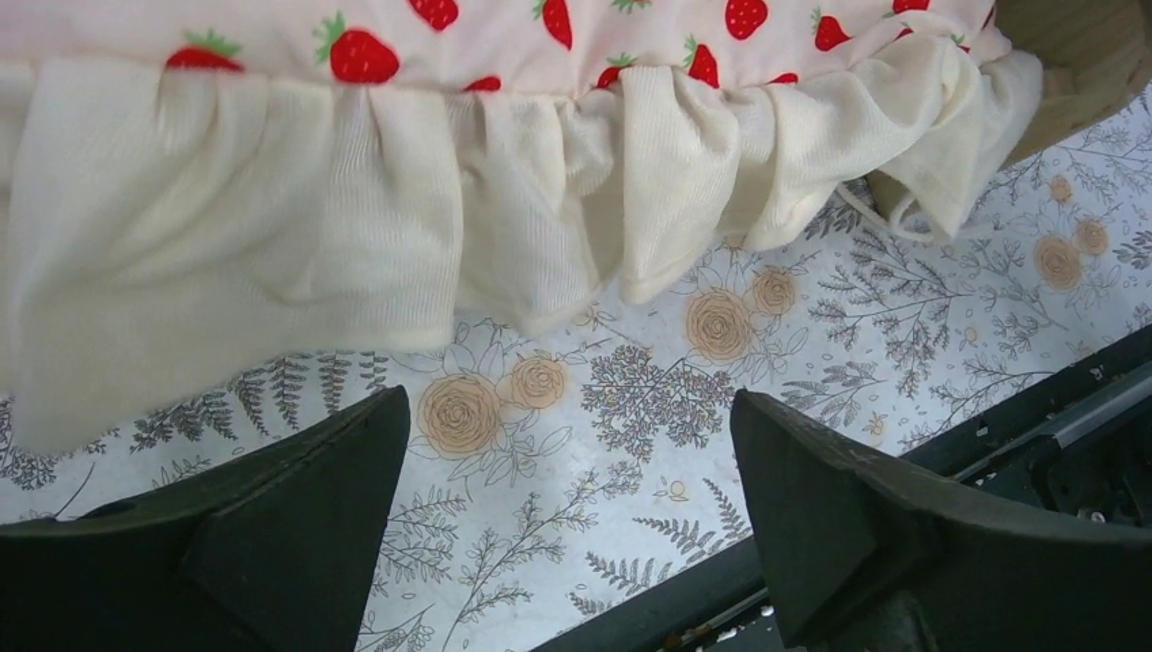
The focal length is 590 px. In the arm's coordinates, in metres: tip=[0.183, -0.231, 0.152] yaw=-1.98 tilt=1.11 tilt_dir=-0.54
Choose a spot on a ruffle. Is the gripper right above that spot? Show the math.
Ruffle: at (253, 216)
Going straight down, the gripper lands at: (501, 434)
Gap right in the picture ≈ -0.083 m
Gap up in the picture ≈ 0.049 m
Picture right, in the arm's axes = (cos(yaw), sin(yaw)) = (cos(-1.98), sin(-1.98)) = (-0.398, -0.917)
Picture up, in the arm's axes = (-sin(yaw), cos(yaw)) = (0.917, -0.398)
Move = gap right * picture right + gap up * picture up = -0.083 * (-0.398, -0.917) + 0.049 * (0.917, -0.398) = (0.078, 0.057) m
Target = tip + move = (0.183, -0.231) + (0.078, 0.057) = (0.261, -0.174) m
Length of the move = sqrt(0.078^2 + 0.057^2) = 0.097 m
Lined up (within 0.02 m)? 0.097 >= 0.02, so no
